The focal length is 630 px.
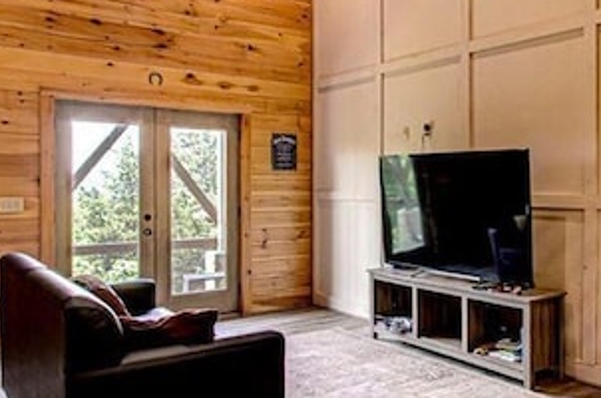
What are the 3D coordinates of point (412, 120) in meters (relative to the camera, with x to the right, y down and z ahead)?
(1.00, -0.69, 5.46)

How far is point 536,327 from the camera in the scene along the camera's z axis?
3.83 meters

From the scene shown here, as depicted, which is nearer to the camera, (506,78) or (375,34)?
(506,78)

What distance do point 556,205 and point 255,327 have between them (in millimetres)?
3119

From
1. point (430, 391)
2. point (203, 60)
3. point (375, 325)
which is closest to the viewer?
point (430, 391)

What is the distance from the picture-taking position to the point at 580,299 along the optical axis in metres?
3.88

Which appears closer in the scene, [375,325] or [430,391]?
[430,391]

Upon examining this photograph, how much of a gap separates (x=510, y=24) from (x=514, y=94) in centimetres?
51

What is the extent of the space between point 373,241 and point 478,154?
1.92 metres

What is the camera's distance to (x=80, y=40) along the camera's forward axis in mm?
5935

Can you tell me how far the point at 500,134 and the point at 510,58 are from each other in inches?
21.7

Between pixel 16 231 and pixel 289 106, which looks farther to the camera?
pixel 289 106

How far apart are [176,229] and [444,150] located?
275 cm

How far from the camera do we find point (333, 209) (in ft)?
22.0

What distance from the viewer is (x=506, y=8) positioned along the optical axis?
177 inches

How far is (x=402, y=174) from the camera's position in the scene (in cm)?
511

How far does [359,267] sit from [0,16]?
3652mm

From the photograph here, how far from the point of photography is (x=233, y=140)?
6673 mm

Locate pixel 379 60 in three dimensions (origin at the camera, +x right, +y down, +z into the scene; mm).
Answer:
(764, -1288, 5923)

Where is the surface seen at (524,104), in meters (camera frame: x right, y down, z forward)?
(1.61, -0.68, 4.34)

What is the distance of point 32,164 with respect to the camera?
227 inches

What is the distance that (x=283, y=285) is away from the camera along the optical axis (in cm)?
686

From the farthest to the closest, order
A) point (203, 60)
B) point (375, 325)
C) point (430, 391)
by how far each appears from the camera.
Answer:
point (203, 60) → point (375, 325) → point (430, 391)
